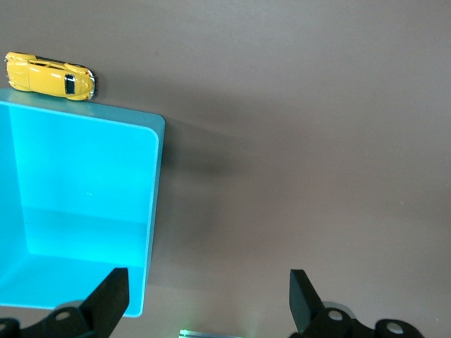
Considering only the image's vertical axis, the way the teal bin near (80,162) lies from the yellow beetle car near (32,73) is down.
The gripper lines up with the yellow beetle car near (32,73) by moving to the left.
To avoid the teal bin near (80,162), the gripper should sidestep right.
